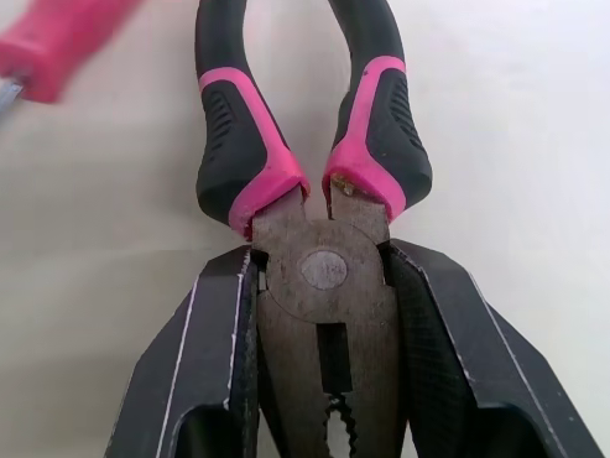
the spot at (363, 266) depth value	8.3 cm
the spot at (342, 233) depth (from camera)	8.6 cm
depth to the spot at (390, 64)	11.7 cm
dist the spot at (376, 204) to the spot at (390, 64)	4.2 cm
